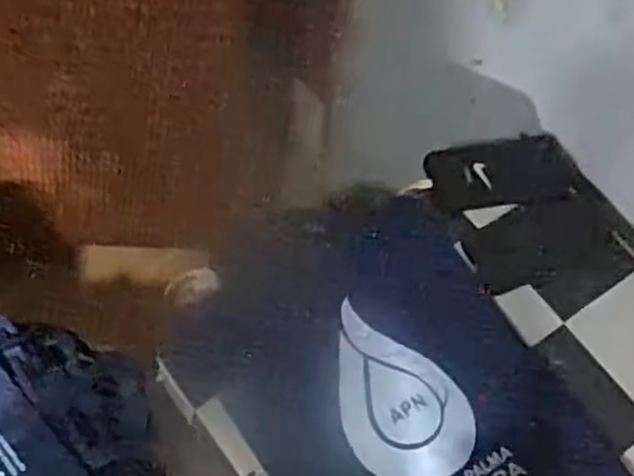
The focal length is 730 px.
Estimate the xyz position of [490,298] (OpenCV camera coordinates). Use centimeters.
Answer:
(18.8, 7.1, 80.6)

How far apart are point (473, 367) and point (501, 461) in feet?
0.34

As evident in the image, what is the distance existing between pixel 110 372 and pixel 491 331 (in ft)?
1.83

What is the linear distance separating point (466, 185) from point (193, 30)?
2.173 feet

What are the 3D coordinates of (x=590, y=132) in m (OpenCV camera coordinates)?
(0.349, -0.126, 0.994)

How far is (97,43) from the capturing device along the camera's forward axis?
128.7 cm

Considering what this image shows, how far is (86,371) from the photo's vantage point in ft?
3.35

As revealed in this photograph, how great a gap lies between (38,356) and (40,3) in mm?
588

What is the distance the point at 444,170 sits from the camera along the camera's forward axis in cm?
87.6

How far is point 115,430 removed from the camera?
3.218 feet

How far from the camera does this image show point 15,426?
929mm

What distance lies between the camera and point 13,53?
125.9 cm

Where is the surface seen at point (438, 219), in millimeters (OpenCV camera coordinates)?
(137, -15, 853)

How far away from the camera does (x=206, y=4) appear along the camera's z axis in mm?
1302

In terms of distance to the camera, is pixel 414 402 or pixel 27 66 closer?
pixel 414 402

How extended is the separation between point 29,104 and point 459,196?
0.83 m

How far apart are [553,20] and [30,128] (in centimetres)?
89.4

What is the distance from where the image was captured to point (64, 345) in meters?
1.06

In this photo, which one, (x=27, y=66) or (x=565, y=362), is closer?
(x=565, y=362)

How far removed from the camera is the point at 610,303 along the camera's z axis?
2.622 ft
